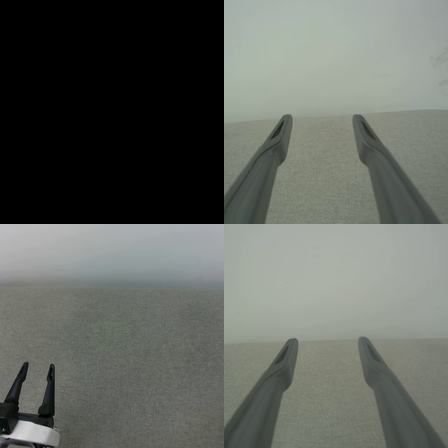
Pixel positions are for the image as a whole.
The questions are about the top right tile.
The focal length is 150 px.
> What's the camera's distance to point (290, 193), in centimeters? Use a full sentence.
The range from the camera to point (290, 193) is 23.0 cm.
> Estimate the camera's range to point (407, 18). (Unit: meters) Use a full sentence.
The distance between the lens and point (407, 18) is 0.490 m.
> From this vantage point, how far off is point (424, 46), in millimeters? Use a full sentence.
Point (424, 46) lies at roughly 524 mm from the camera.
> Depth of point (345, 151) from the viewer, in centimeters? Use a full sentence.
Point (345, 151) sits 30.7 cm from the camera.
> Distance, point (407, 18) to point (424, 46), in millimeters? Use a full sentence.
The 3D distance between point (407, 18) and point (424, 46) comes to 109 mm.
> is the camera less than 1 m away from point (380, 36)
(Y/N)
Y.
